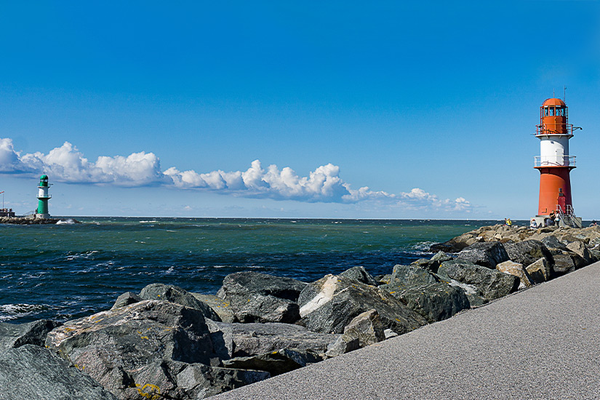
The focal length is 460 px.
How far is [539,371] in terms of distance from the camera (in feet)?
18.8

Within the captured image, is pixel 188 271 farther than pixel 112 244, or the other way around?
pixel 112 244

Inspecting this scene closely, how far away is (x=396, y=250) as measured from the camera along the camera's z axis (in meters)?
37.0

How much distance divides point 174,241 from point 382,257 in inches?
892

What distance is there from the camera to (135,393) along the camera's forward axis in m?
5.32

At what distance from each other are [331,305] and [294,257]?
21779 mm

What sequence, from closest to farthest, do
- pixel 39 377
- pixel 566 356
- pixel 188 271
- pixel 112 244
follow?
pixel 39 377, pixel 566 356, pixel 188 271, pixel 112 244

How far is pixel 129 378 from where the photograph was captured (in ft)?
18.6

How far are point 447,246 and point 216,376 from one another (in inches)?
1392

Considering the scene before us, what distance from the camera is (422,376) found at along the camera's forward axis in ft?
18.3

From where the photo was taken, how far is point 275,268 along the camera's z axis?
24.4 m

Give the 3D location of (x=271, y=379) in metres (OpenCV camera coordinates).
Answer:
(-0.34, 2.17, 5.64)

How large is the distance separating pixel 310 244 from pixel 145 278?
22827mm

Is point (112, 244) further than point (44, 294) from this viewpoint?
Yes

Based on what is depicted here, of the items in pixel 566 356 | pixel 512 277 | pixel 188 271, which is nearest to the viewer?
pixel 566 356

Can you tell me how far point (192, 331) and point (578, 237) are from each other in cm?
2755

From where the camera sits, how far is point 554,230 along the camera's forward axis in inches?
1318

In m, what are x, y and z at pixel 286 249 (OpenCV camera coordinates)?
(-1.08, 3.90, 36.44)

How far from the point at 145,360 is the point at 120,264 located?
21052 millimetres

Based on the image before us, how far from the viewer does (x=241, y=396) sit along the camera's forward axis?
5.15 meters

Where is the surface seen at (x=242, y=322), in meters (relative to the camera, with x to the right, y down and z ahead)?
(-1.24, 2.65, 10.07)

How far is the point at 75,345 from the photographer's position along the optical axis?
636 centimetres

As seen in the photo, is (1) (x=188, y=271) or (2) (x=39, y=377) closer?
(2) (x=39, y=377)
